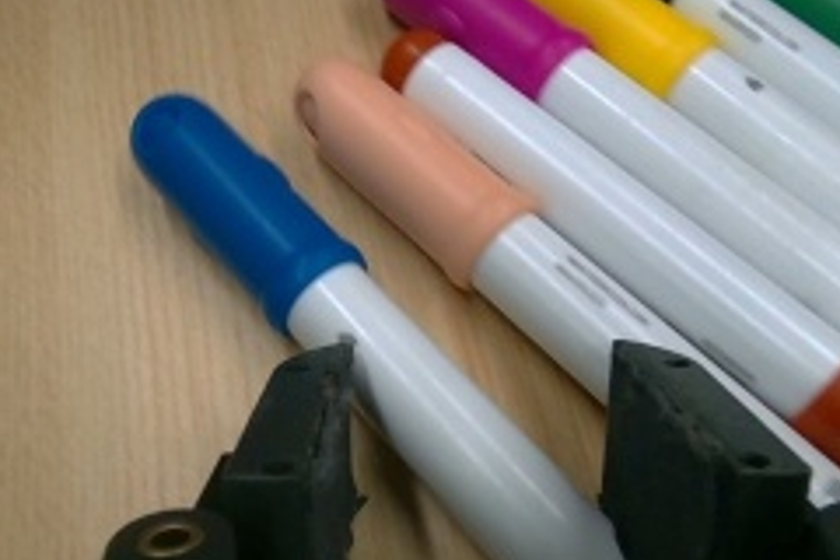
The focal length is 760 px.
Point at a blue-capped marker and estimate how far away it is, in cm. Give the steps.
Position in the image: (379, 351)
Endpoints: (417, 473), (491, 402)
Span in pixels = √((491 − 417)² + (473 − 402)²) = 103 px
Real span ≈ 1.4 cm
Distance = focal length × real span ÷ span in pixels = 760 × 1.4 ÷ 103 = 10.3 cm
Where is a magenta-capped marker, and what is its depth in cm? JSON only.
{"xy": [467, 1], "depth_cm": 13.9}
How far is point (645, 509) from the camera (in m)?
0.080
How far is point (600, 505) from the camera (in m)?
0.093
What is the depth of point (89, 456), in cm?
11.6
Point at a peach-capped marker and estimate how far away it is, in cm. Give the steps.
Position in the image: (411, 169)
Endpoints: (537, 342), (600, 271)
Span in pixels = √((600 − 537)² + (342 − 271)²) = 95 px
Real span ≈ 1.4 cm
Distance = focal length × real span ÷ span in pixels = 760 × 1.4 ÷ 95 = 11.2 cm
